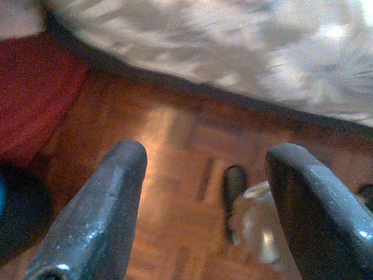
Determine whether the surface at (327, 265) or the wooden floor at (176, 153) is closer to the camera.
The surface at (327, 265)
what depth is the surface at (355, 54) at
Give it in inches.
11.5 inches
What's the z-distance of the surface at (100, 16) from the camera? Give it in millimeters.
352 millimeters
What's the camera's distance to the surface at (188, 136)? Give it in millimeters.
692 millimeters
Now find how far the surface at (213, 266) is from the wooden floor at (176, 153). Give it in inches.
12.9 inches
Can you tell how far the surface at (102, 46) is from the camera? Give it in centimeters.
44.2 centimeters
